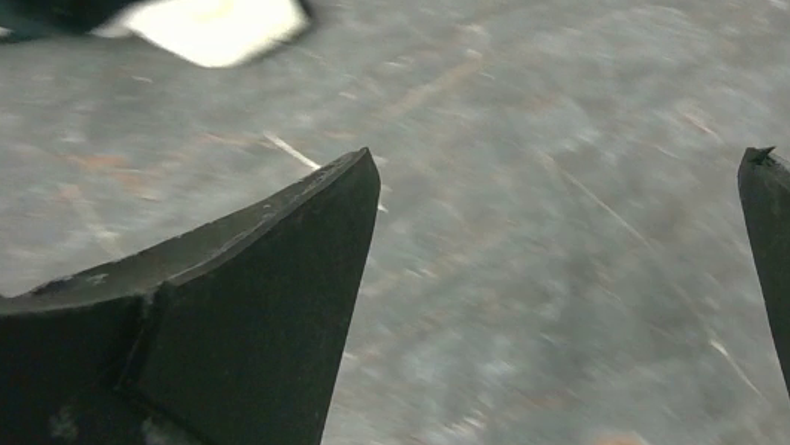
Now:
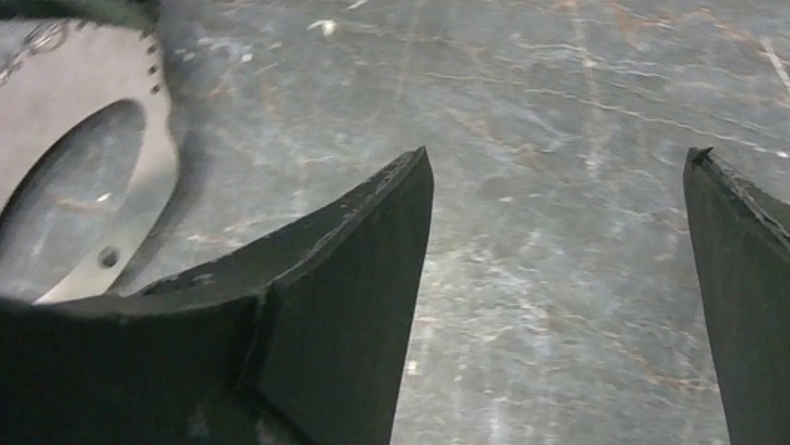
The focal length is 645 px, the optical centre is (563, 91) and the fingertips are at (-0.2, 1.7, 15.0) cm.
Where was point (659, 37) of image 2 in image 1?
[170, 178]
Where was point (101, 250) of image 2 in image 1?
out of view
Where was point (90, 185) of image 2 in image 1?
out of view
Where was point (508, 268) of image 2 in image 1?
out of view
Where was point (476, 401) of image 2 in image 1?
out of view
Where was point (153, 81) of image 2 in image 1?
out of view
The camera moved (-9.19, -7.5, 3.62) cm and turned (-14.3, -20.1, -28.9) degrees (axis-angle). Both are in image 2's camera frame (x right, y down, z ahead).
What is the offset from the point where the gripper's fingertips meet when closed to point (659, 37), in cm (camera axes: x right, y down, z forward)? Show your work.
Same point in image 1: (170, 178)
Lens distortion: small
With the camera's turn undone = (170, 178) rotated by (14.3, 20.1, 28.9) degrees = (465, -108)
Parallax in x = 465 - 659 = -194 px
Pixels from centre = 465 - 563 = -98 px
Depth = (focal length · move right - pixels from centre · move ahead) / parallax = (645 · (-9.19) - (-98) · 3.62) / (-194) = (-5927.55 - (-354.76)) / (-194) = -5572.79 / (-194) = 28.7 cm
Right of the camera = (x - centre x) · depth / focal length = (659 - 563) · 28.7 / 645 = 4.3 cm
Down from the camera = (y - centre y) · depth / focal length = (37 - 91) · 28.7 / 645 = -2.4 cm
Offset = (right, down, depth) - fingertips = (4.3, -2.4, 28.7) - (-0.2, 1.7, 15.0) = (4.5, -4.1, 13.7) cm
Between the fingers? no
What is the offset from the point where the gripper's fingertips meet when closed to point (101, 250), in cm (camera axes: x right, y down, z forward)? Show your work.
Same point in image 1: out of view, so can't triangulate
Depth ≈ 28.5 cm
Right of the camera ≈ -20.6 cm
Down from the camera ≈ 7.1 cm
Offset = (right, down, depth) - fingertips = (-20.6, 7.1, 28.5) - (-0.2, 1.7, 15.0) = (-20.4, 5.4, 13.5) cm
Between the fingers? no
